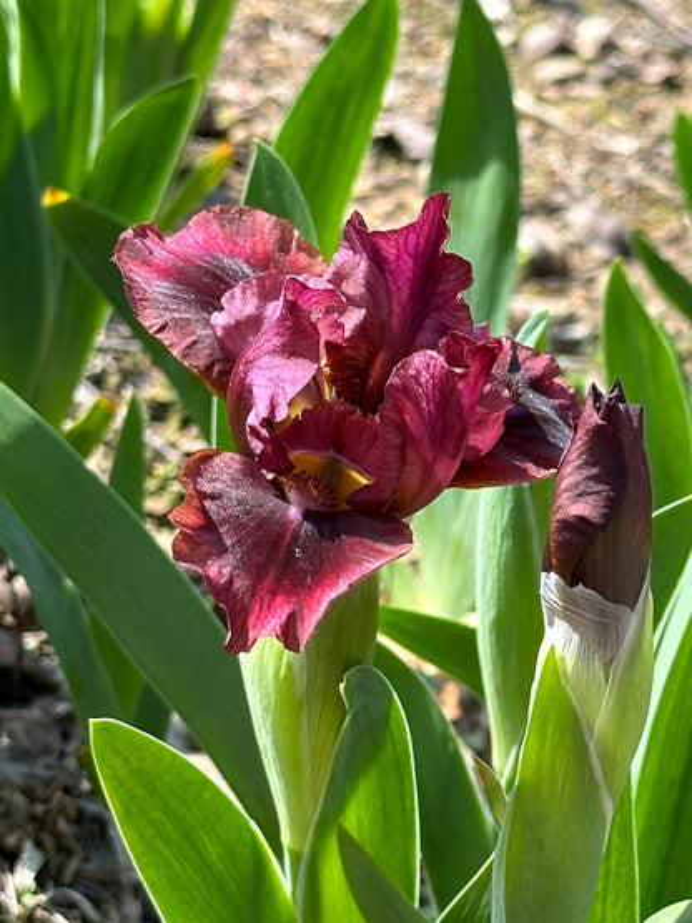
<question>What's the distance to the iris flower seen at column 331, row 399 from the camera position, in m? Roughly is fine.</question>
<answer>It's 0.34m away.</answer>
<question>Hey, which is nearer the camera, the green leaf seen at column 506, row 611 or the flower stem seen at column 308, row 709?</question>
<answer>It's the flower stem.</answer>
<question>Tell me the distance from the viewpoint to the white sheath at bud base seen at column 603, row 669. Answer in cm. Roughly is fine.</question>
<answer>It's about 30cm away.</answer>
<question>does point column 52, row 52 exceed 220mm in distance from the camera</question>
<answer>yes</answer>
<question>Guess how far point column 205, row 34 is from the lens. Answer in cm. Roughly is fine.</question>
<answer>It's about 60cm away.</answer>
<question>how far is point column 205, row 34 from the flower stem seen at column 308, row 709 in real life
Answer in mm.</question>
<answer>Around 308mm.</answer>
